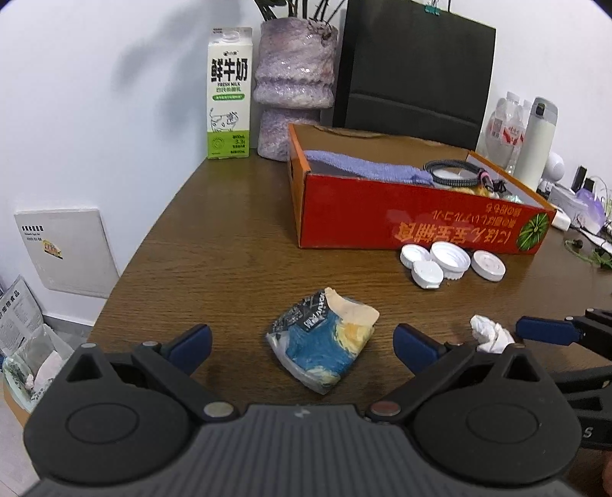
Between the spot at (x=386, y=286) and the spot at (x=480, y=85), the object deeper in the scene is the spot at (x=480, y=85).
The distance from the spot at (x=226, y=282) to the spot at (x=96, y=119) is 58.7 cm.
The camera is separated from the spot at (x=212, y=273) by 22.1 cm.
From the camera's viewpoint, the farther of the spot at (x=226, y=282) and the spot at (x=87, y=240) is the spot at (x=87, y=240).
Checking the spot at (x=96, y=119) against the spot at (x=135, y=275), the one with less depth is the spot at (x=135, y=275).
